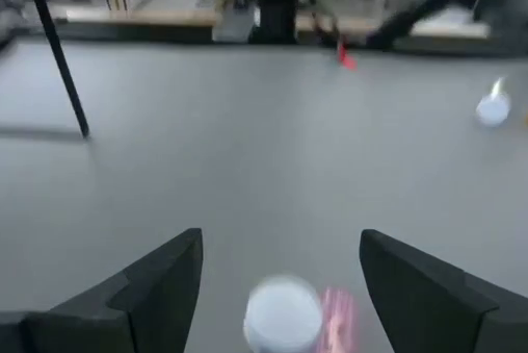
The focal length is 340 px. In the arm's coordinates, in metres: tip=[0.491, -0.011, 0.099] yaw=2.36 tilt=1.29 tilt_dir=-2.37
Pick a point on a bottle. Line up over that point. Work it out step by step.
Bottle: at (283, 317)
Spot straight below the gripper: (278, 286)
Error right in the image ~ 0.001 m
Error up in the image ~ -0.011 m
Image right, in the arm's axes = (cos(yaw), sin(yaw)) = (cos(2.36), sin(2.36)) = (-0.710, 0.704)
Image up, in the arm's axes = (-sin(yaw), cos(yaw)) = (-0.704, -0.710)
Move = error right * image right + error up * image up = 0.001 * (-0.710, 0.704) + (-0.011) * (-0.704, -0.710) = (0.007, 0.009) m
Goal = tip + move = (0.491, -0.011) + (0.007, 0.009) = (0.498, -0.002) m
Length of the move = sqrt(0.007**2 + 0.009**2) = 0.011 m
Lined up before the move (within 0.02 m)? 0.011 < 0.02, so yes
